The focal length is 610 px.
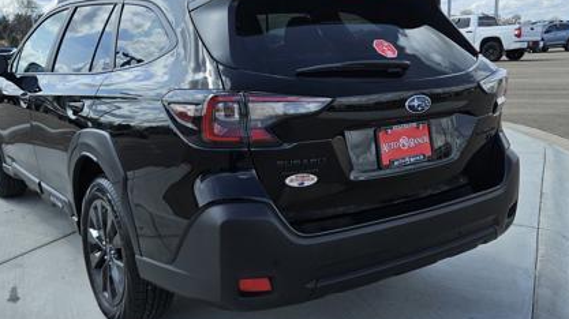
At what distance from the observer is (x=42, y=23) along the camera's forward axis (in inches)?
166

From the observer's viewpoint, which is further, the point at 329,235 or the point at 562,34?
the point at 562,34

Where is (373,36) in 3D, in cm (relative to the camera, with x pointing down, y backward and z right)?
(-56, -276, 40)

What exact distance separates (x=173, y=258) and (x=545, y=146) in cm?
573

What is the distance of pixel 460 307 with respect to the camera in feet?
10.8

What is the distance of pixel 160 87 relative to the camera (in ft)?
8.23

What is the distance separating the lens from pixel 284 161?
228 centimetres

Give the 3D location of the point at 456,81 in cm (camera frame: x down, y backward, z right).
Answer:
(-36, -278, 78)

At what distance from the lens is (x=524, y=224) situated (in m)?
4.45

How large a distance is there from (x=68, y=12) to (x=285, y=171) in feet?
7.37

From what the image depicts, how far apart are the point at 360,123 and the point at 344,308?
1.26 m

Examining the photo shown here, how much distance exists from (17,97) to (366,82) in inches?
112

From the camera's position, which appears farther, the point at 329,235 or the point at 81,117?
the point at 81,117

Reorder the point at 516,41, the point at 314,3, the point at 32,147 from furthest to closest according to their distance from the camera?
1. the point at 516,41
2. the point at 32,147
3. the point at 314,3

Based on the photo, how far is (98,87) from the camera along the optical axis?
2991 mm

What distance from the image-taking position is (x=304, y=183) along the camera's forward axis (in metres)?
2.34

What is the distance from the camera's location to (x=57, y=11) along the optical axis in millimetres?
3968

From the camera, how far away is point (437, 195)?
2.78 metres

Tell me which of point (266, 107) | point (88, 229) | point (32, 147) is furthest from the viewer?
point (32, 147)

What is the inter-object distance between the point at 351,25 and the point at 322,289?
1.17 meters

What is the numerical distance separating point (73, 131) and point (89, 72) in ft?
1.08

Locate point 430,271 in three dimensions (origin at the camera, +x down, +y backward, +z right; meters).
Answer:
(0.68, -3.72, 0.88)

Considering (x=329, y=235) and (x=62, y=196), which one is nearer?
(x=329, y=235)
